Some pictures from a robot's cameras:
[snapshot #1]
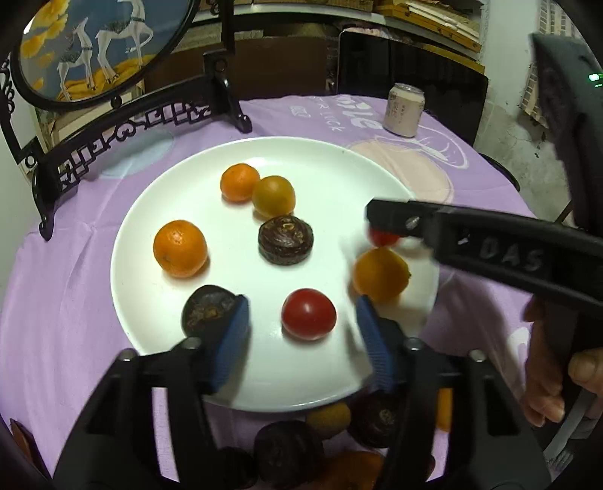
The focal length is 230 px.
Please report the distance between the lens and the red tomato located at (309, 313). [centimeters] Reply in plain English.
The red tomato located at (309, 313) is at a depth of 12.0 cm.
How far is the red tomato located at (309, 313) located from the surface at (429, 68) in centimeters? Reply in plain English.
The surface at (429, 68) lies at a distance from the red tomato located at (309, 313) of about 202.0 cm.
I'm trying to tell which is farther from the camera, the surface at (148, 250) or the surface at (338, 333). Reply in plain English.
Ranking the surface at (148, 250) and the surface at (338, 333) by depth, the farther comes out as the surface at (148, 250).
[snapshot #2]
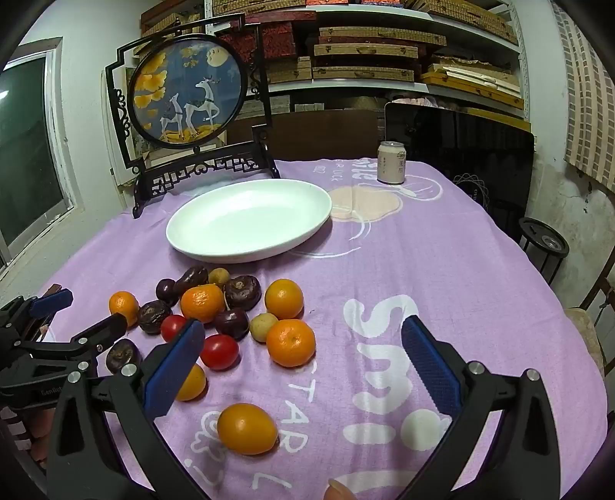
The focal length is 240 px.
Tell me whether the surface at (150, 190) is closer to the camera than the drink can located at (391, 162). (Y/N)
N.
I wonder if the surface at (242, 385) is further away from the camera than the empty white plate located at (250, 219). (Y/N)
N.
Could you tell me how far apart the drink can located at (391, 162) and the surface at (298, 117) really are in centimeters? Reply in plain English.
A string stretched from the drink can located at (391, 162) to the surface at (298, 117) would measure 84.6 cm.
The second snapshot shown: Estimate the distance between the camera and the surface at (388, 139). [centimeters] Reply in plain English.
Relative to the camera, the surface at (388, 139) sits at a depth of 100.0 cm.
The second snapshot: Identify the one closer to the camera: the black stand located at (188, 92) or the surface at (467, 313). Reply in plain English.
Of the black stand located at (188, 92) and the surface at (467, 313), nearest the camera position is the surface at (467, 313).
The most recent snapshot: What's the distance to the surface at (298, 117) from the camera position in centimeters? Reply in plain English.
The surface at (298, 117) lies at roughly 109.6 cm from the camera.
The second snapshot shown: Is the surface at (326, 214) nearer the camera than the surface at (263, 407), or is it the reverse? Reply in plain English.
Weighing the surface at (326, 214) against the surface at (263, 407) for camera distance, the nearer is the surface at (263, 407).
